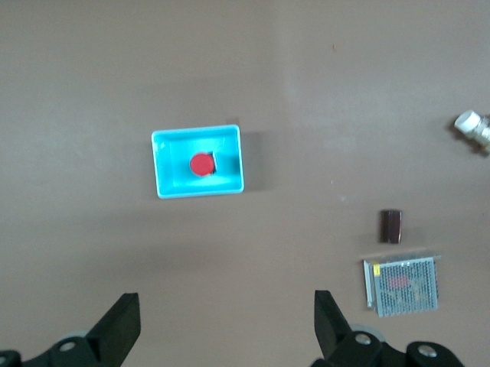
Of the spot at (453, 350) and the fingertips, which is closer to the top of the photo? The fingertips are nearer the top of the photo than the spot at (453, 350).
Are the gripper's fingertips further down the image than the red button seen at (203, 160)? Yes.
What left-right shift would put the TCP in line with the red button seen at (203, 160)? Measured left/right from the fingertips, the red button seen at (203, 160) sits 6.2 centimetres to the left.
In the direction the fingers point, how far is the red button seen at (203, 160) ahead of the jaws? The fingertips would draw even with the red button seen at (203, 160) after a forward move of 32.6 centimetres.
